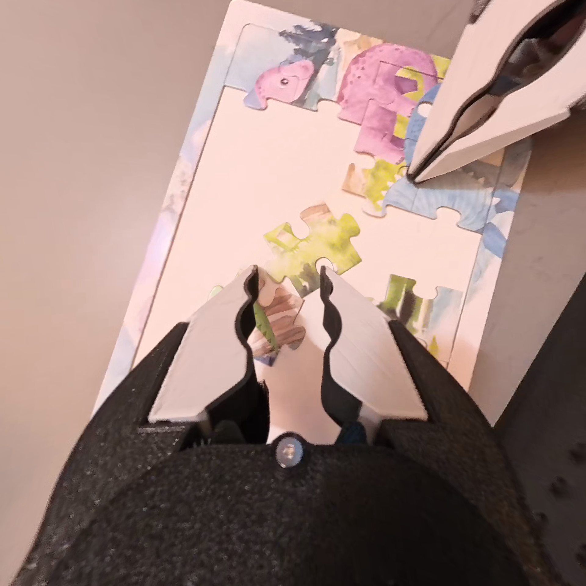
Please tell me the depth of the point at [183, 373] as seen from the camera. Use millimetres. Looks like 73 millimetres.
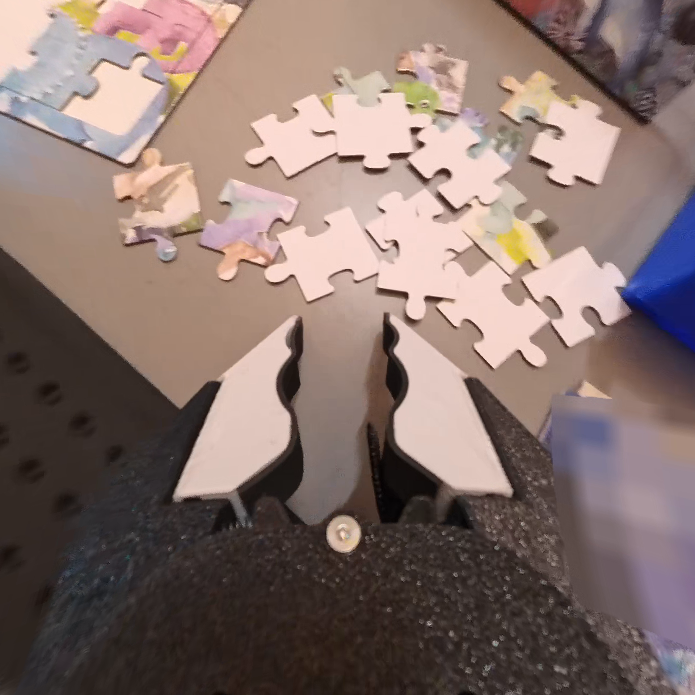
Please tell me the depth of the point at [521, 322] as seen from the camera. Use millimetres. Looks like 166 millimetres.
